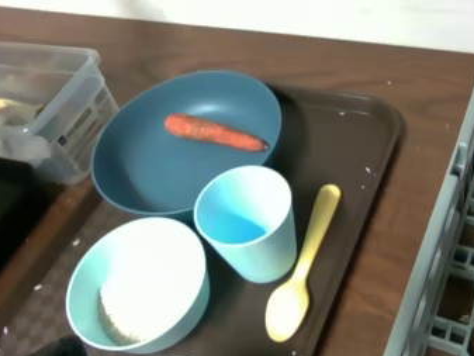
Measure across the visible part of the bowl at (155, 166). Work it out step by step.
Physical size ≈ 20.0 cm
Opposite edges: (108, 201), (260, 83)
Size in the image = √((260 - 108)² + (201 - 83)²) = 192 px
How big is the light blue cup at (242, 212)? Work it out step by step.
Physical size ≈ 9.5 cm
Opposite edges: (239, 168), (249, 280)
Size in the image = √((249 - 239)² + (280 - 168)²) = 112 px
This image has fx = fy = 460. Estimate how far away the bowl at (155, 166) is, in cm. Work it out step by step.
Distance from the camera = focal length × physical size / size in the image = 460 × 20.0 / 192 = 47.9 cm
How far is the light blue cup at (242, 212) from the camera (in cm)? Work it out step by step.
Distance from the camera = focal length × physical size / size in the image = 460 × 9.5 / 112 = 39.0 cm
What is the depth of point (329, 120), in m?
0.514
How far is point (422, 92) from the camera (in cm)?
51.7
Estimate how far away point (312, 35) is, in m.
0.619
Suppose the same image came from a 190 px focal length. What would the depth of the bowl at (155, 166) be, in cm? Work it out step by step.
Distance from the camera = focal length × physical size / size in the image = 190 × 20.0 / 192 = 19.8 cm
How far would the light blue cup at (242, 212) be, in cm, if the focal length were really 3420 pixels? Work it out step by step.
Distance from the camera = focal length × physical size / size in the image = 3420 × 9.5 / 112 = 290.1 cm
